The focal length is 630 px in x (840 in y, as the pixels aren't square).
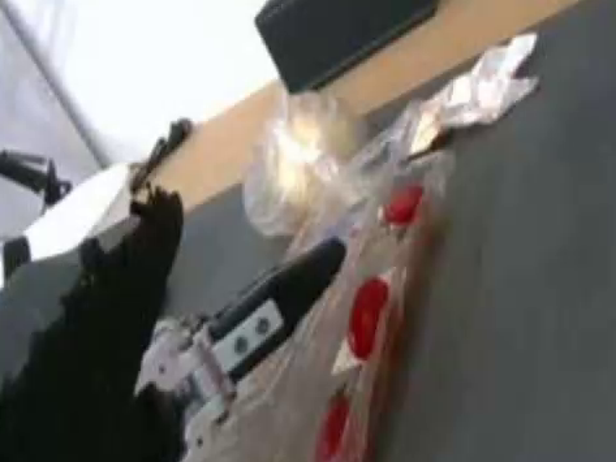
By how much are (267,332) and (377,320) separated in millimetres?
84

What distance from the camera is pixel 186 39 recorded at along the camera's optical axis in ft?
3.423

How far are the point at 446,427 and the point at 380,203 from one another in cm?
17.4

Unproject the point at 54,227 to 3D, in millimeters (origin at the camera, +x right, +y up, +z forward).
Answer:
(-256, 3, 692)

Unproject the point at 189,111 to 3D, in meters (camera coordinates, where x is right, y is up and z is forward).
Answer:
(-0.195, 0.153, 1.112)

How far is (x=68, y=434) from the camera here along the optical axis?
0.287ft

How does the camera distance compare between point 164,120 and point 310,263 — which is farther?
point 164,120

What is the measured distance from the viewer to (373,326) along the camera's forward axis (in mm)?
329

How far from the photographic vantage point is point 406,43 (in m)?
0.706

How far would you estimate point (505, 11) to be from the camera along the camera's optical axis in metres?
0.592

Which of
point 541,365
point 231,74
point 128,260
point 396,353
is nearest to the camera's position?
point 128,260

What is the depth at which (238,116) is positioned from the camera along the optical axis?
0.968 m

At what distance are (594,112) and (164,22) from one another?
0.800 metres

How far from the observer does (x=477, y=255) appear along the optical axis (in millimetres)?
369

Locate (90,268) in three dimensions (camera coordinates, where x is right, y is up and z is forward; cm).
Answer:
(-3.1, -0.4, 9.7)

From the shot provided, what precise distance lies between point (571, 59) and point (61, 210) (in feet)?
1.687

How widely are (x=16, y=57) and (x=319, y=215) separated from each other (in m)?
0.852

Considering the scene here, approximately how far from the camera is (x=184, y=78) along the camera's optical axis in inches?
42.63

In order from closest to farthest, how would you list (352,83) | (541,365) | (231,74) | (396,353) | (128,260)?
(128,260), (541,365), (396,353), (352,83), (231,74)

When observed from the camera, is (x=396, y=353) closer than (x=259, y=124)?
Yes

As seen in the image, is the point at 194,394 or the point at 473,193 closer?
the point at 194,394

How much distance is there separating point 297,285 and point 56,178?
34.00 inches

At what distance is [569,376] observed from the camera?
272mm
